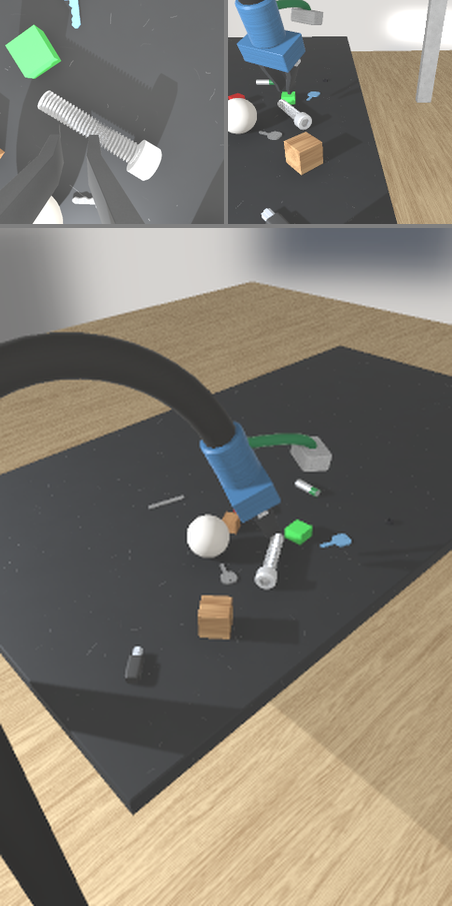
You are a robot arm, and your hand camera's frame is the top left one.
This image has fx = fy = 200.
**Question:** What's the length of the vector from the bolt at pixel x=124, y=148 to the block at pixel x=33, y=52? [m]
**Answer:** About 0.112 meters.

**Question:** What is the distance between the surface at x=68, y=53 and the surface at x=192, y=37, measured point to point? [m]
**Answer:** Around 0.111 meters.

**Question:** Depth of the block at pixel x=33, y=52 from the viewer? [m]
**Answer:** It's 0.167 meters away.

